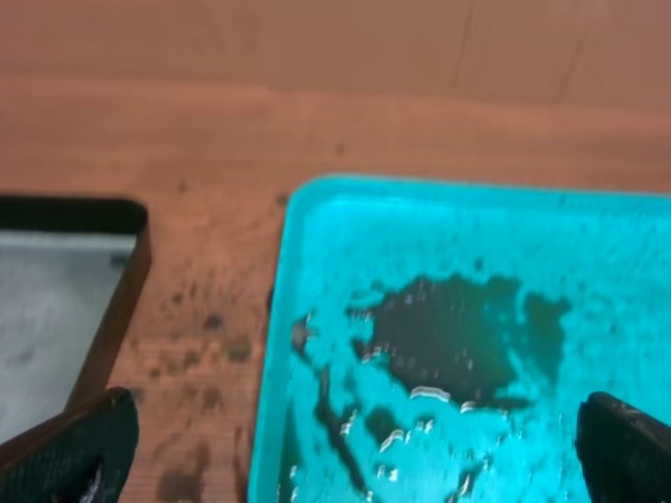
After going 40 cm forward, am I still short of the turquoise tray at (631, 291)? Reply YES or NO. NO
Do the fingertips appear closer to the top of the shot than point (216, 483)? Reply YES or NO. YES
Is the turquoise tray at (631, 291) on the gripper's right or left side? right
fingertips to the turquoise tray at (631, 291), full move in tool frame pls right 21.0 cm, down 10.7 cm and forward 22.9 cm
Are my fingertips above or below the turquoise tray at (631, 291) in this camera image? below
